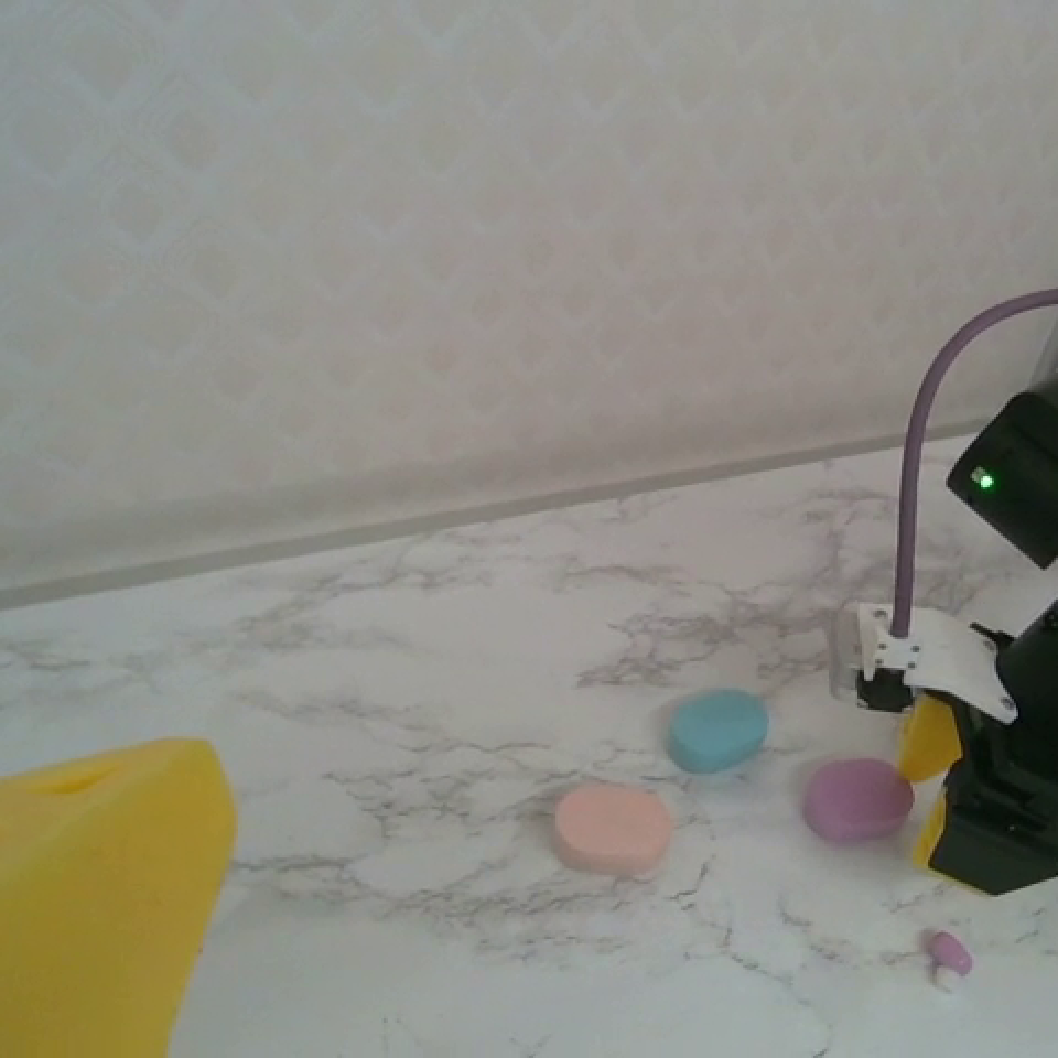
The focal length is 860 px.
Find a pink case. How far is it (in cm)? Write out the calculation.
Position in the image: (613, 827)
Edge pixels: (554, 820), (671, 837)
Span in the image = sqrt((671 - 554)^2 + (837 - 820)^2) = 118 px
True span ≈ 6.0 cm
Depth = focal length * true span / span in the image = 860 * 6.0 / 118 = 43.7 cm
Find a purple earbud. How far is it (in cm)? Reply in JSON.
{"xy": [948, 955], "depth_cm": 41.2}
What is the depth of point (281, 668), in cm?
51.0
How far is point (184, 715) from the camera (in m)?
0.477
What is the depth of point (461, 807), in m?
0.455
